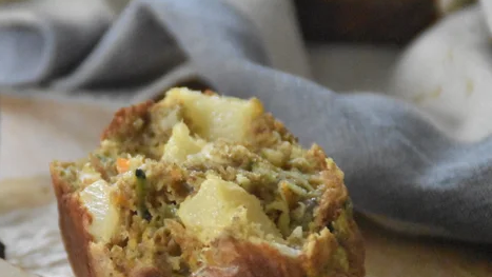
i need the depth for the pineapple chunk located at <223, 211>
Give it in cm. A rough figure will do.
31

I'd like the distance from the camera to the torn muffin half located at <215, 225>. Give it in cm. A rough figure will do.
31

